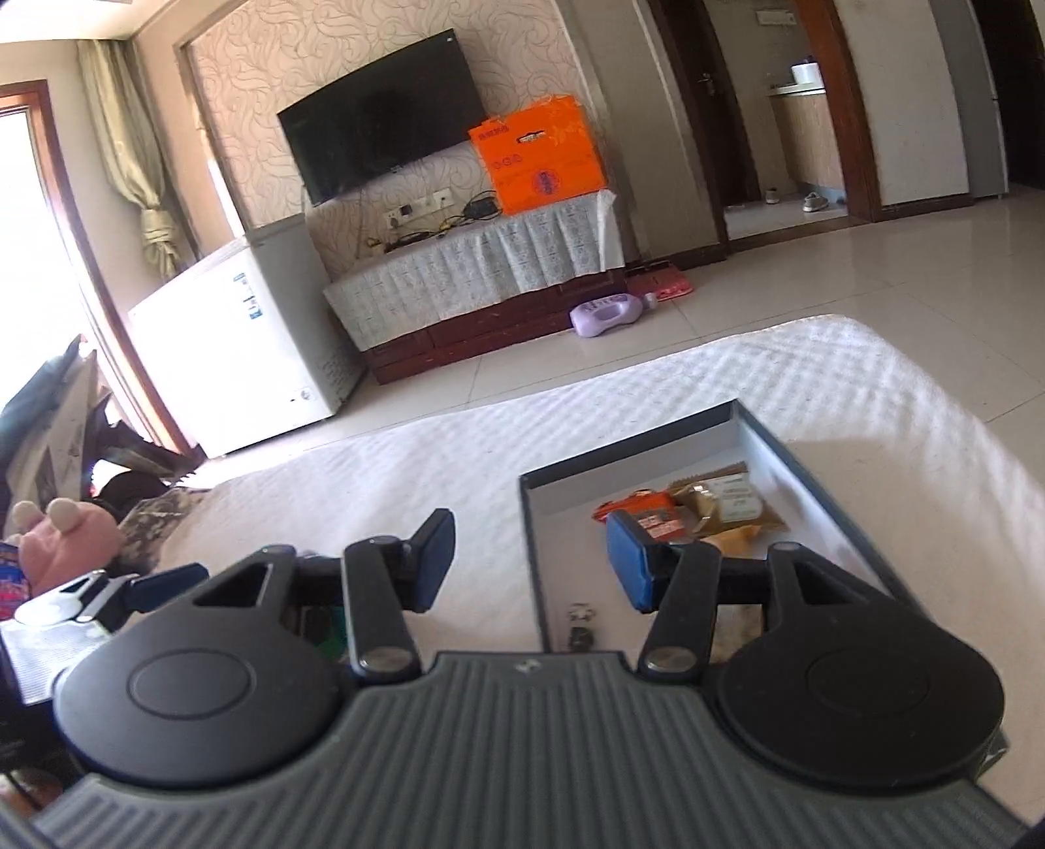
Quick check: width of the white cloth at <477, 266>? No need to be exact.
0.33 m
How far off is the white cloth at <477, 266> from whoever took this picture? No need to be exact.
1.80 m
